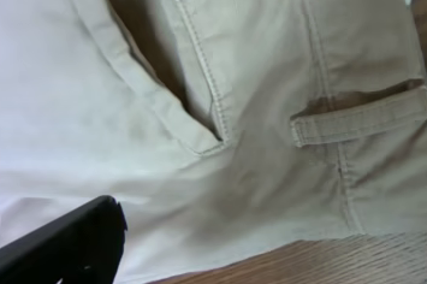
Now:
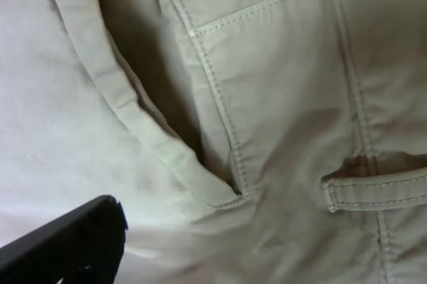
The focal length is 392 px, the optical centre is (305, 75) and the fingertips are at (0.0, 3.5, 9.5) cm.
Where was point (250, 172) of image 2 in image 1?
[230, 120]
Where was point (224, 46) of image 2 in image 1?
[204, 8]
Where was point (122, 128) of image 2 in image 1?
[116, 78]
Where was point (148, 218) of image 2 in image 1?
[140, 168]
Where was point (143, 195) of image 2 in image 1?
[135, 144]
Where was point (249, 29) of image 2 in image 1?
out of view
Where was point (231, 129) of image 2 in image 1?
[212, 82]
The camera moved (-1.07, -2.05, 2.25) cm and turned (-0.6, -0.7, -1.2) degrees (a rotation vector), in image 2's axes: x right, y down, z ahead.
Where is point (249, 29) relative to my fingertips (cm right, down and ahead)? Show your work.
In image 1: out of view, so can't triangulate
Depth by eye ≈ 16.7 cm
Right of the camera = (x − centre x) × depth / focal length = (249 − 305) × 16.7 / 392 = -2.4 cm
Down from the camera = (y − centre y) × depth / focal length = (29 − 75) × 16.7 / 392 = -2.0 cm
From the fingertips = (right, down, depth) − fingertips = (-2.4, -2.0, 16.7) − (0.0, 3.5, 9.5) = (-2.4, -5.5, 7.2) cm
Between the fingers? no
